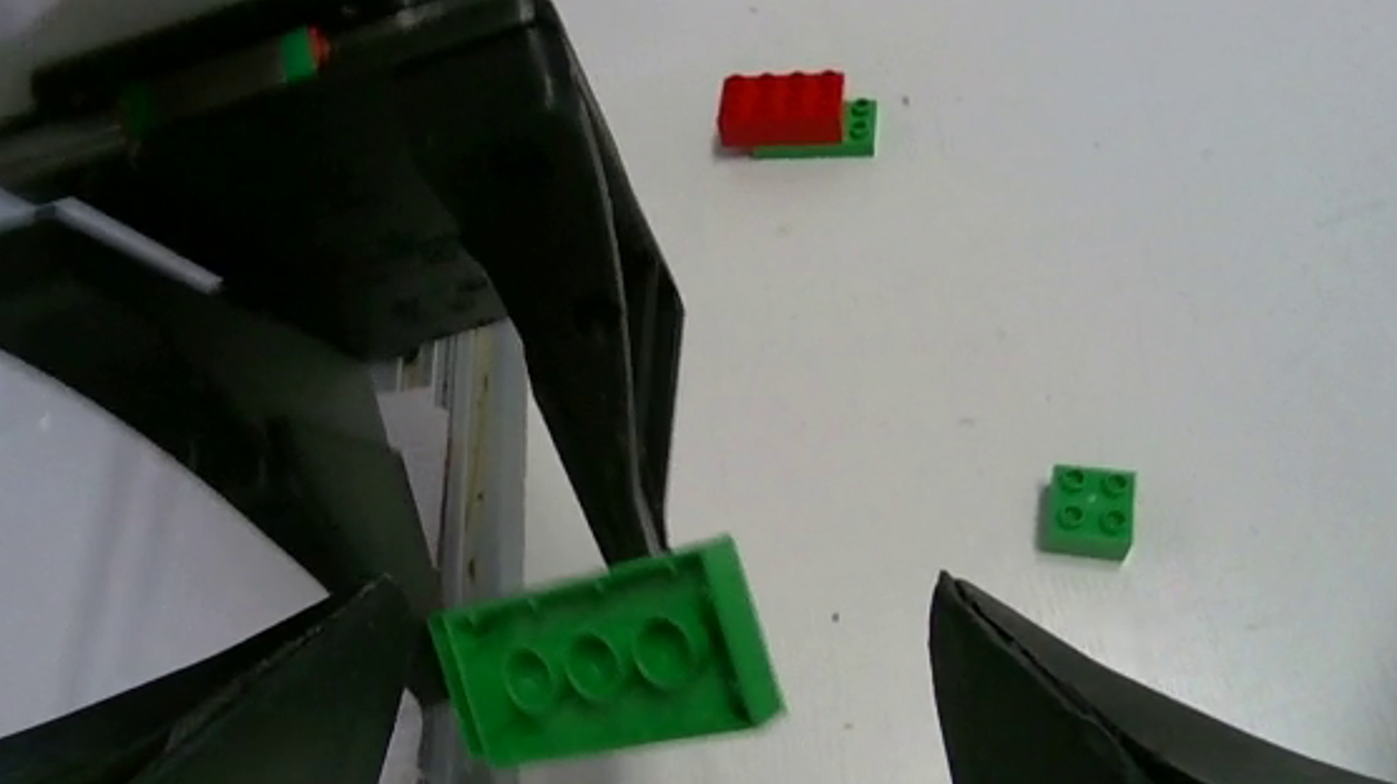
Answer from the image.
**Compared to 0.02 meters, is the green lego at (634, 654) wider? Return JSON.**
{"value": true}

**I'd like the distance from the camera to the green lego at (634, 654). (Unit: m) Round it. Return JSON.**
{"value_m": 0.17}

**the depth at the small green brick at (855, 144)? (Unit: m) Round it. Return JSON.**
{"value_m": 0.51}

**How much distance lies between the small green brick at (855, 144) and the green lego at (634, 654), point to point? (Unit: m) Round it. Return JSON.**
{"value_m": 0.41}

